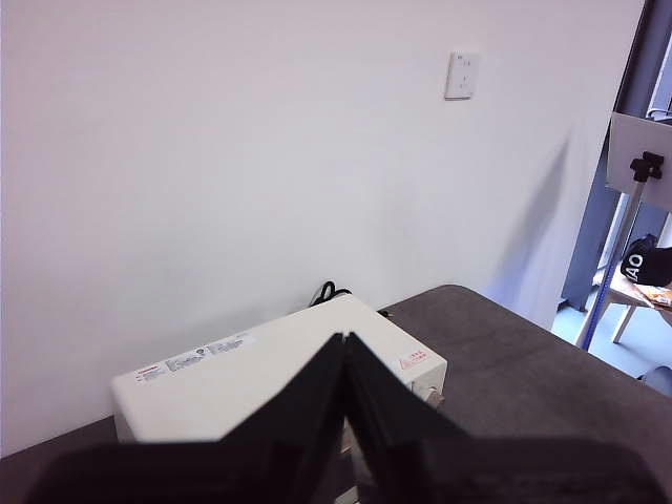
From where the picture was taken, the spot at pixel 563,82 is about 48.4 inches away.
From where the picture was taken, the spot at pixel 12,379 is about 26.1 inches away.
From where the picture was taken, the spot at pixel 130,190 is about 26.1 inches away.
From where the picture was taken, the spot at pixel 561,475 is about 2.0 inches away.
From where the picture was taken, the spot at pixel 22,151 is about 22.5 inches away.
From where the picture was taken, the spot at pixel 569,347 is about 40.1 inches away.
